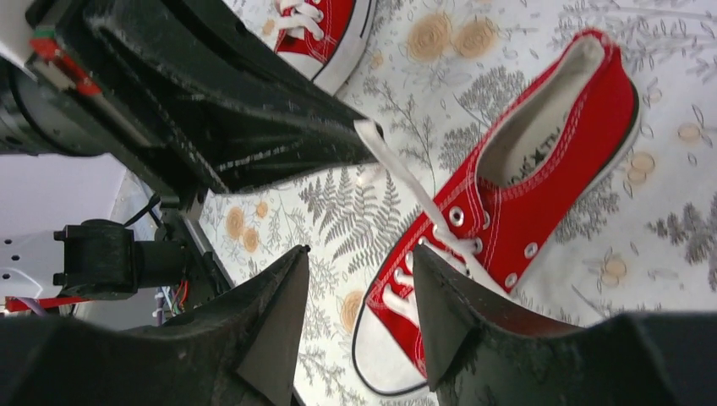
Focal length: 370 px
Please estimate how far the shoe at x=554, y=145 lies ahead of the gripper tips along its pointing axis. Roughly is fine. Say it as you would aloud.
Answer:
five centimetres
Is my end effector aligned on the shoe at x=554, y=145 inside 4 centimetres? Return a boolean.
Answer:
false
